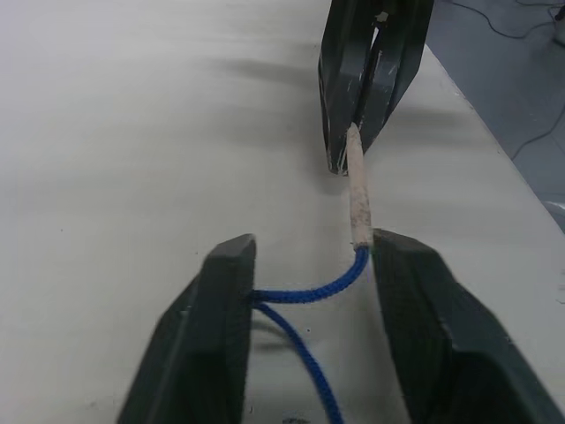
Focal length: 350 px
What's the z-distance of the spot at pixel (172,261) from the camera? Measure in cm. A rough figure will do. Its depth is about 11 cm.
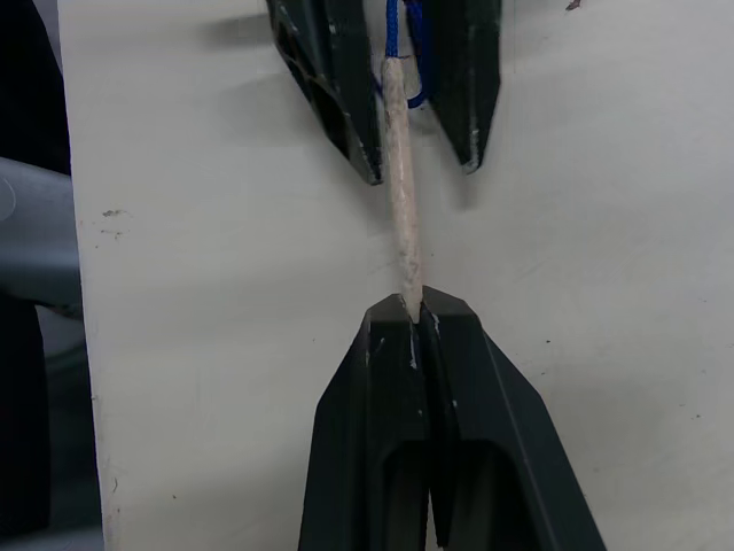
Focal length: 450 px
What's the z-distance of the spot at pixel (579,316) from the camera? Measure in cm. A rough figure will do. Its depth is about 10 cm.
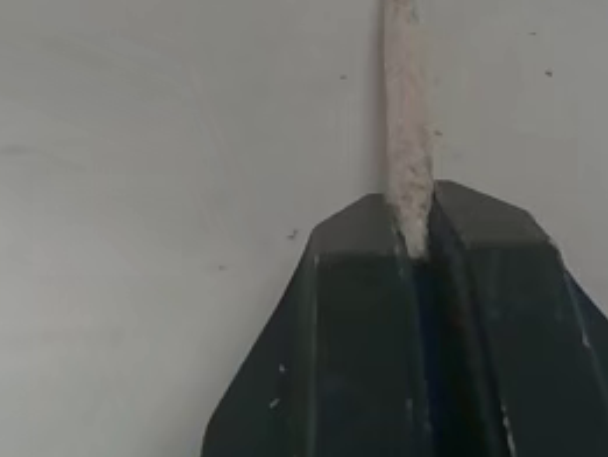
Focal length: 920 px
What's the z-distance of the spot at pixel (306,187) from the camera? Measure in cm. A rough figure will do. Its depth is about 10 cm.
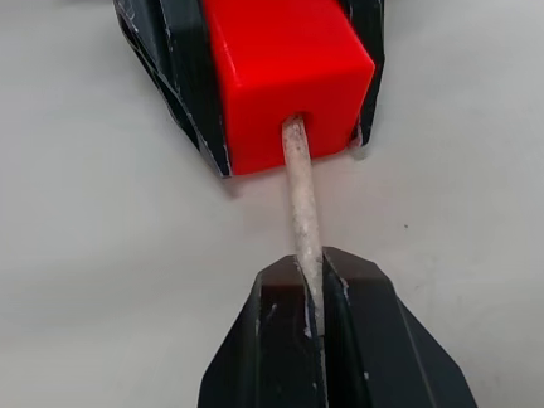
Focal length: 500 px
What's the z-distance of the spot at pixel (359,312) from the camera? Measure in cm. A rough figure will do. Its depth is about 7 cm.
